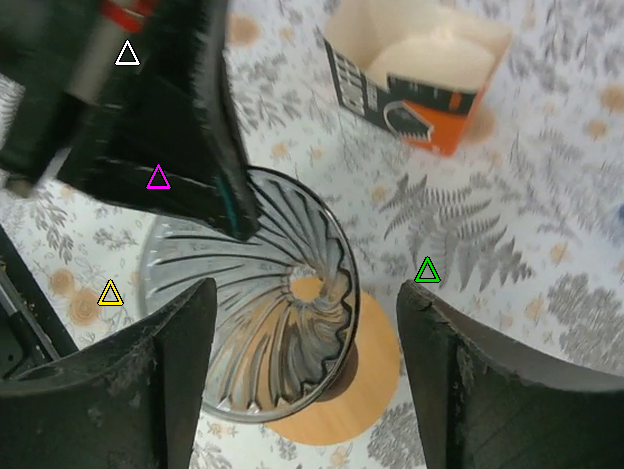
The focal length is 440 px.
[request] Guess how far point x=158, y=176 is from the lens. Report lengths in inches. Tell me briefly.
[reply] Measured from the camera, point x=158, y=176 is 7.0 inches away.
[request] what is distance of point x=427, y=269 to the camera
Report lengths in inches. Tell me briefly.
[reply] In camera coordinates, point x=427, y=269 has a depth of 16.8 inches.
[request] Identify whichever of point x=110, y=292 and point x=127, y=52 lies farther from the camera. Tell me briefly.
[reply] Between point x=127, y=52 and point x=110, y=292, the one that lies farther from the camera is point x=110, y=292.
